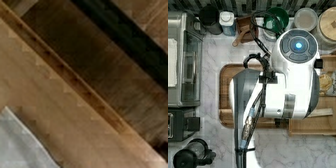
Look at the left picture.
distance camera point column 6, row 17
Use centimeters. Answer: ~37.8 cm
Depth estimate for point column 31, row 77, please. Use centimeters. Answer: ~45.2 cm
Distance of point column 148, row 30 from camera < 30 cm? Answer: No
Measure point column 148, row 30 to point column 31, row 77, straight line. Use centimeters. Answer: ~10.9 cm
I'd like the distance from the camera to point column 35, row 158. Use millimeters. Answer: ~423 mm
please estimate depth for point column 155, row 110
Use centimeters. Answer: ~45.0 cm
